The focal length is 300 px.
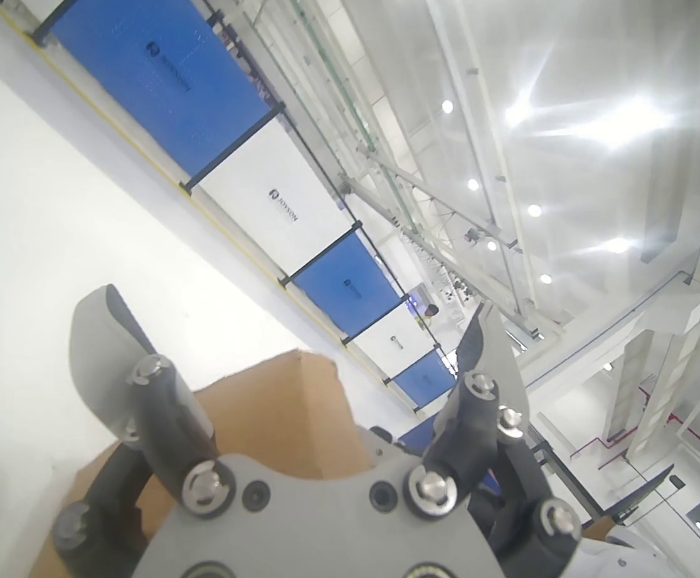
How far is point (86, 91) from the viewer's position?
2056mm

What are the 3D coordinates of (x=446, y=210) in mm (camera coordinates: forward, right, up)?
(6486, 2023, 1652)

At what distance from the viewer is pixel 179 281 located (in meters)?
0.410

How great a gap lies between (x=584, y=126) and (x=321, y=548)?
5.450m

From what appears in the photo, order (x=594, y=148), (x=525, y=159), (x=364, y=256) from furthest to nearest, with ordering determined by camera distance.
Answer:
(x=525, y=159)
(x=594, y=148)
(x=364, y=256)

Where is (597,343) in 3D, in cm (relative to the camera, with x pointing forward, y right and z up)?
(541.3, 433.5, -95.7)

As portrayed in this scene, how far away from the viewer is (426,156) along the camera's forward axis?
5790 mm

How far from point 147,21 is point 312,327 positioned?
3.120m

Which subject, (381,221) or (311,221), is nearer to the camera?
(311,221)

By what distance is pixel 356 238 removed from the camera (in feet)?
11.473

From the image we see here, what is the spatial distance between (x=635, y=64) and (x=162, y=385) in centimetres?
518.1

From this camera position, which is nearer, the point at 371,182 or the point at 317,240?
the point at 317,240

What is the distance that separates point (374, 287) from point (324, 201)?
4.460ft

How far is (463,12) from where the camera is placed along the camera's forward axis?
11.101 feet

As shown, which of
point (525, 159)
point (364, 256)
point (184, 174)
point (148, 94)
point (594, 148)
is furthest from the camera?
point (525, 159)

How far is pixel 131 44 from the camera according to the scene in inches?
78.61

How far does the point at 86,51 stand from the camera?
76.66 inches

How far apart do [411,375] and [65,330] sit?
17.788ft

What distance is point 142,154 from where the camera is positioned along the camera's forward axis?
92.87 inches

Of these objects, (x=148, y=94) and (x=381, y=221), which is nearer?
(x=148, y=94)

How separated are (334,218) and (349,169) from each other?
338.4 centimetres

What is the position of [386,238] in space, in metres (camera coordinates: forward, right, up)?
(6.297, 0.740, 1.036)

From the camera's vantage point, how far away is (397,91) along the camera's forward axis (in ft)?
16.384
